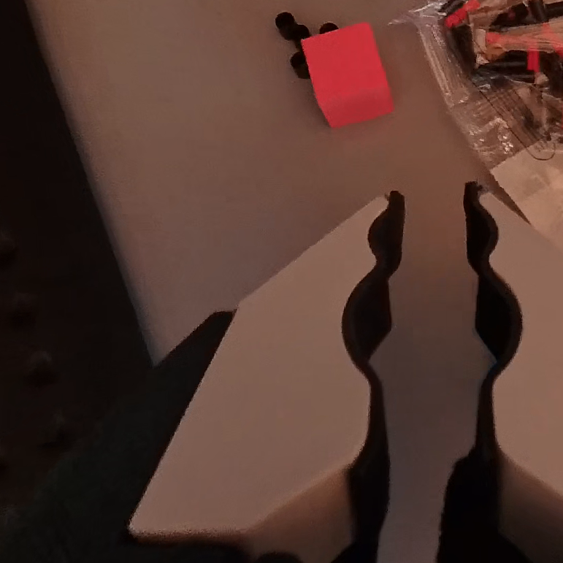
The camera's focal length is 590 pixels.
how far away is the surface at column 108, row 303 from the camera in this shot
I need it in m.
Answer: 0.227 metres
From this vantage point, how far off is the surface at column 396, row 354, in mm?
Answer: 209 millimetres
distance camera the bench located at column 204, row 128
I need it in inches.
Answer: 9.5 inches
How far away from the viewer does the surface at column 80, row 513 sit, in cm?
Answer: 7.4 centimetres
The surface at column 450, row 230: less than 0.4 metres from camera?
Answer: yep
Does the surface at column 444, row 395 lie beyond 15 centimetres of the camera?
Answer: yep
